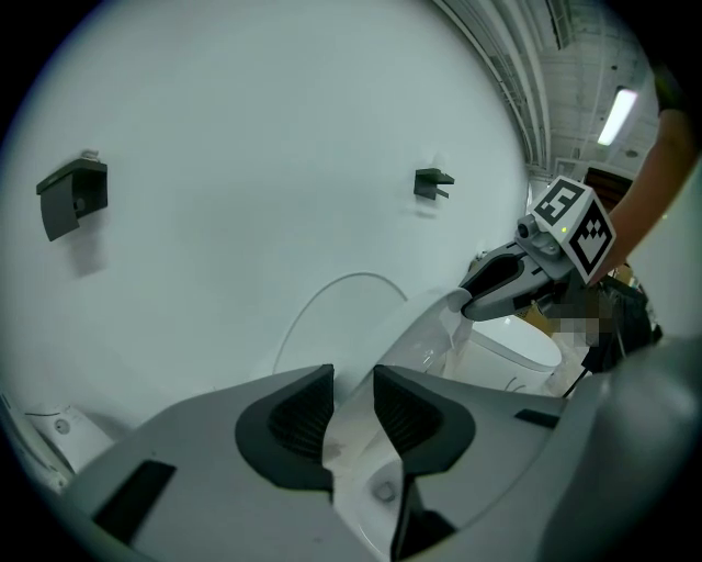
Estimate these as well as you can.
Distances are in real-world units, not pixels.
Let me check the distance from the spot at pixel <269, 240> to the spot at pixel <357, 150>. A rough figure will do. -> about 14 inches
Depth comparison between the spot at pixel <399, 371> and the spot at pixel <502, 318>: which is farther? -> the spot at pixel <502, 318>
Can you see whether the spot at pixel <333, 164> or the spot at pixel <468, 257> is farther from the camera? -> the spot at pixel <468, 257>
Tell me the distance between the camera and the spot at pixel <357, 150>. A rough figure will do. -> about 17 inches
How far is the spot at pixel <269, 240> from me, looking through this camera? A rough figure will do. -> about 16 inches
